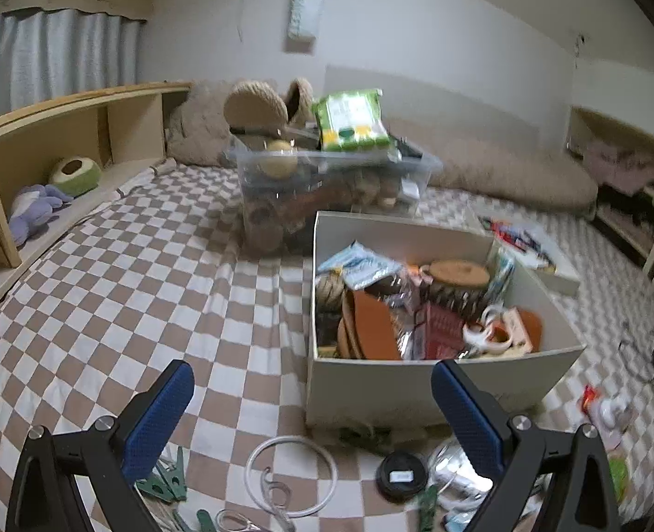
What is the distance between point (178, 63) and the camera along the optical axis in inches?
35.41

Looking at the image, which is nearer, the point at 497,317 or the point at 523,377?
the point at 523,377

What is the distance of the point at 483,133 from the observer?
3.716 feet

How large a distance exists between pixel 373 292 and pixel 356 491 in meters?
0.220

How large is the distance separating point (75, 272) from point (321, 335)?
16.96 inches

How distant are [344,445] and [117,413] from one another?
22.9 cm

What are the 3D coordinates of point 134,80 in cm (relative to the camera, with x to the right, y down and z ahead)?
(-85.4, -87.0, 86.5)

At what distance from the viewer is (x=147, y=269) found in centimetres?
40.1

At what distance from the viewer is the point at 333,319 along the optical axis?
0.304 metres

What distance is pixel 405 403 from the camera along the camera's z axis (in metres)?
0.218

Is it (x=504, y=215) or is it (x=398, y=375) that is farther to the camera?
(x=504, y=215)

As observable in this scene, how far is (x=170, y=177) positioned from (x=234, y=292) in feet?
1.849

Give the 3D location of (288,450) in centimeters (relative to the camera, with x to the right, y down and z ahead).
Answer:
(-3.3, 16.8, 22.0)

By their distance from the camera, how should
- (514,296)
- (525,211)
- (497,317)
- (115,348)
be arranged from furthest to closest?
(525,211), (514,296), (497,317), (115,348)

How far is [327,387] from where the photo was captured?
0.201 m

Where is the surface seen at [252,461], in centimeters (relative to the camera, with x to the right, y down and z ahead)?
(-6.3, 17.2, 20.2)

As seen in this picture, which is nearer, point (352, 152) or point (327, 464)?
point (327, 464)

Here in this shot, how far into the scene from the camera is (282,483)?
190mm

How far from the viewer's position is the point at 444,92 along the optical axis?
1.035 meters

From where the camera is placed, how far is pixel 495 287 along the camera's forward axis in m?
0.346

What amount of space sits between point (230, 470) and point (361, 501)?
118mm

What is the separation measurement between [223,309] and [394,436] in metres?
0.269

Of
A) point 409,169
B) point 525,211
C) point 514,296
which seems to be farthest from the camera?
point 525,211
